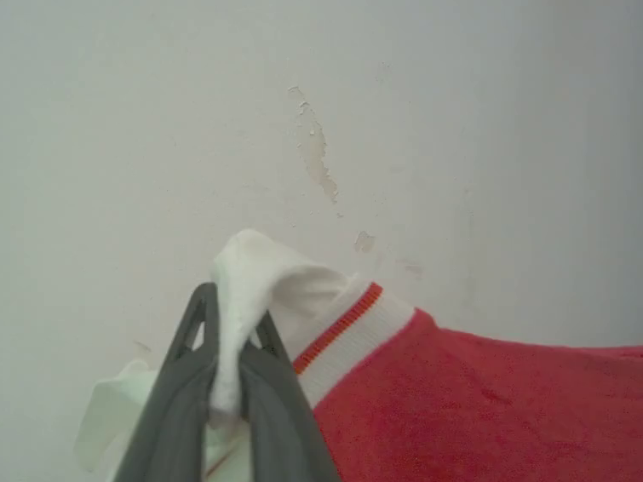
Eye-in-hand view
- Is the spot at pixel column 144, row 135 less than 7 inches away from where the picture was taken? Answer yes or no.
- No
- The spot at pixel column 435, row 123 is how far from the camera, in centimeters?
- 35.8 centimeters
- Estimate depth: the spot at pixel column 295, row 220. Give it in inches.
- 12.0 inches
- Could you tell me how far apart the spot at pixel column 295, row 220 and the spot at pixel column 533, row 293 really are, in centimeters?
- 23.3 centimeters
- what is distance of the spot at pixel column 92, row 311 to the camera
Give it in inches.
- 9.7 inches
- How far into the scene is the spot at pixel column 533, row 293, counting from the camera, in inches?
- 15.8 inches
